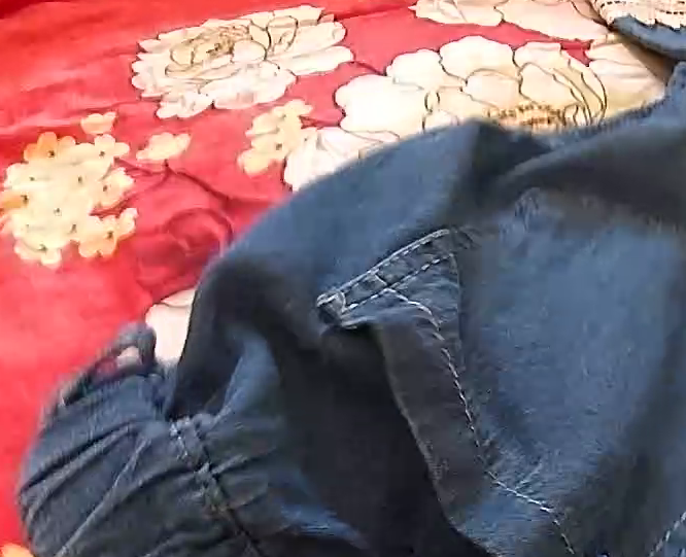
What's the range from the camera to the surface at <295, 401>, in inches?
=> Approximately 4.6 in.
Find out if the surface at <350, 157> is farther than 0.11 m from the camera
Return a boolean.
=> true
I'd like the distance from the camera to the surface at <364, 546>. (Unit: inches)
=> About 4.0 in.
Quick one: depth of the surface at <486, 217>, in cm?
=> It's roughly 16.0 cm from the lens.
